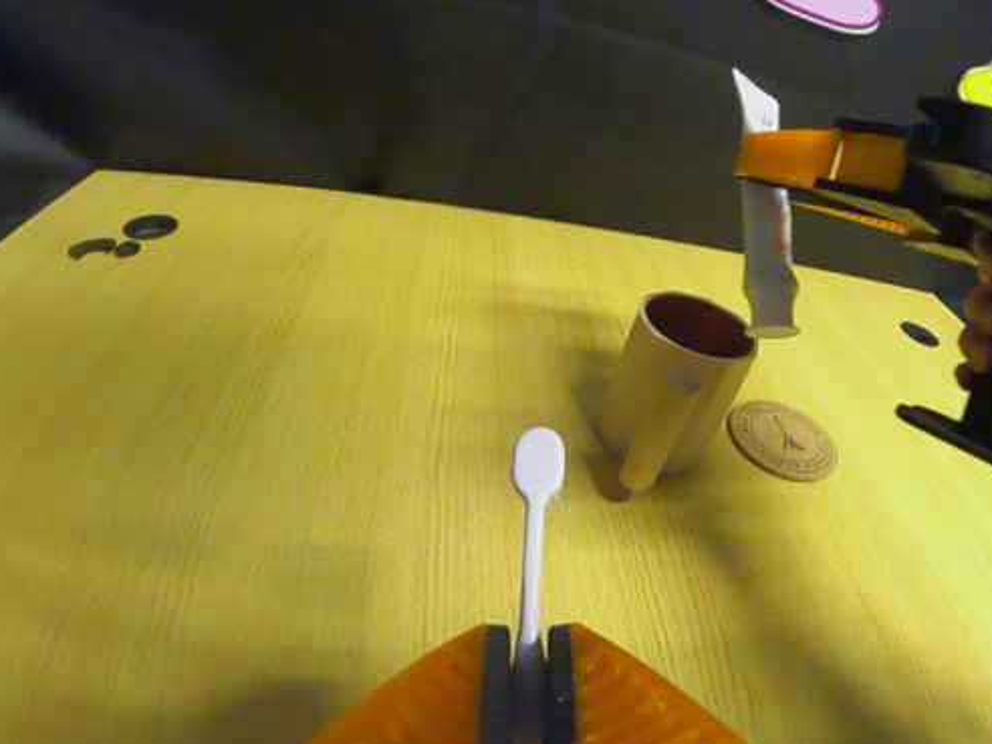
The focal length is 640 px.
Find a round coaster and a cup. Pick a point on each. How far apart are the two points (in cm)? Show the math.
Round coaster: pixel (785, 442), depth ~ 45.0 cm
Cup: pixel (676, 378), depth ~ 32.4 cm
Difference across the image ~ 12.9 cm
Depth difference = 45.0 - 32.4 = 12.6 cm
Total distance = sqrt(difference across the image**2 + depth difference**2) = sqrt(12.9**2 + 12.6**2) = 18.0 cm
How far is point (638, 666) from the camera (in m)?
0.116
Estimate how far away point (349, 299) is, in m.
0.494
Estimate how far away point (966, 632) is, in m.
0.311
